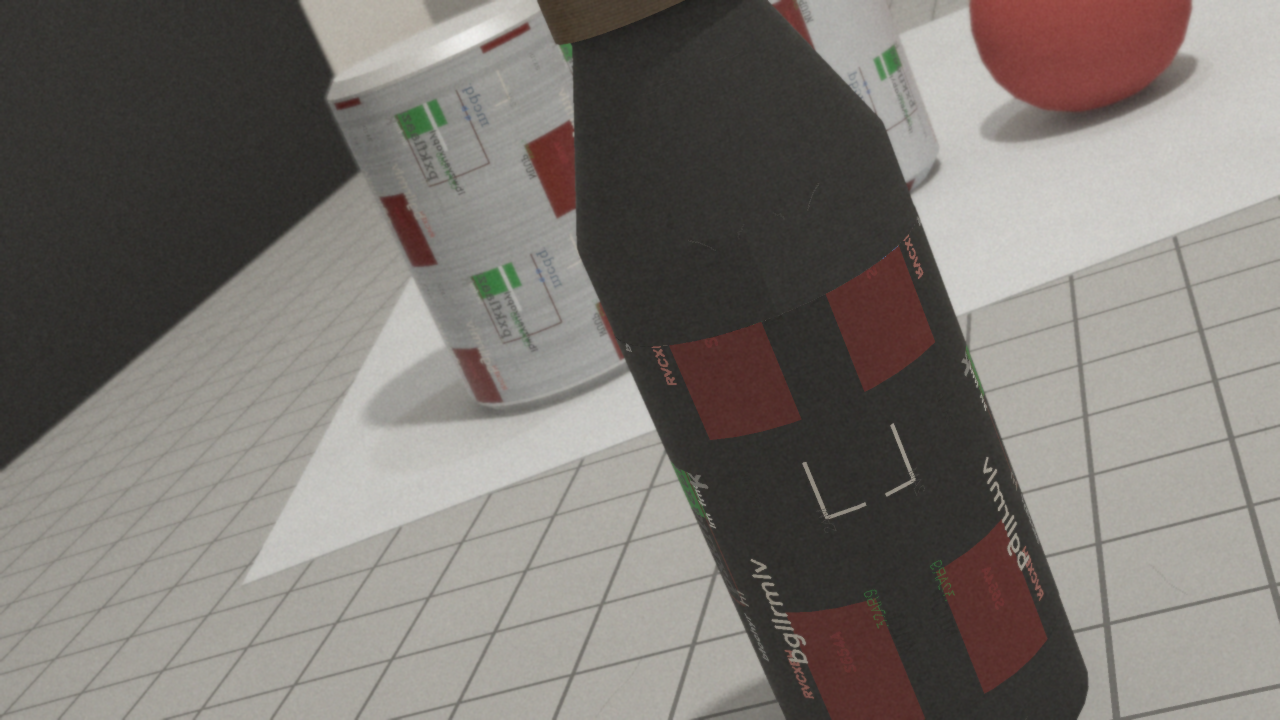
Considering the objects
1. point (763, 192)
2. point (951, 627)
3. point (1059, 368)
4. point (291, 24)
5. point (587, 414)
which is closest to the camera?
point (763, 192)

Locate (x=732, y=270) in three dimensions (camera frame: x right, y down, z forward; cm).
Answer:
(1.2, -1.2, 21.6)

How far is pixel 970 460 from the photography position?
23.3 centimetres

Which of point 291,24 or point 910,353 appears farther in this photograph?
point 291,24

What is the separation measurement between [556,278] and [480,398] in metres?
0.05

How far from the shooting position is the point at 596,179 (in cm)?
22.5

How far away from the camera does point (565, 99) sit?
1.537 feet

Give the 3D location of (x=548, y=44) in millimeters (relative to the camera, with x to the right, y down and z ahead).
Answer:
(-26, -90, 466)

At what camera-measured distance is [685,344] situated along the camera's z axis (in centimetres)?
22.3

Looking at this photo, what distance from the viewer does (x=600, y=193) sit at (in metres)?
0.22

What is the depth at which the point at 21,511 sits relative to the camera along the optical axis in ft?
2.07

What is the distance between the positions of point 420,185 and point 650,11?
25.9 centimetres

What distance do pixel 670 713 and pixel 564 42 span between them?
0.438 feet

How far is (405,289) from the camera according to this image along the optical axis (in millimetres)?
711

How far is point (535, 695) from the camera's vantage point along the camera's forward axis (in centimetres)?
32.6

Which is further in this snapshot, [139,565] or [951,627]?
[139,565]

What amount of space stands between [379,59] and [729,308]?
0.29 meters
